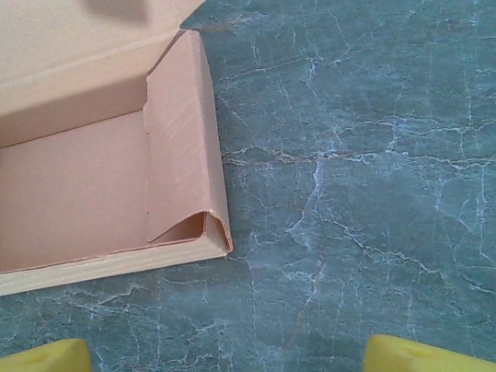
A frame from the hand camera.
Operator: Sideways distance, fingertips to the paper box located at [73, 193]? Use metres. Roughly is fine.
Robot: left: 0.09 metres
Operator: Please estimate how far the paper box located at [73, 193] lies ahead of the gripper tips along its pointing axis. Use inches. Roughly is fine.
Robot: 5 inches
